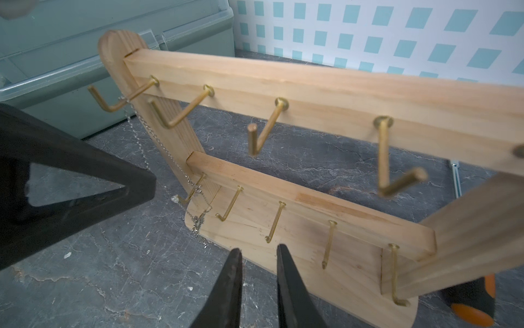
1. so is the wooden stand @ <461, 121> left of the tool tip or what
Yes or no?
no
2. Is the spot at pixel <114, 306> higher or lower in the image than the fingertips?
lower
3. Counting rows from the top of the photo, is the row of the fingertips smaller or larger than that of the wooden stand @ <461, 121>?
larger
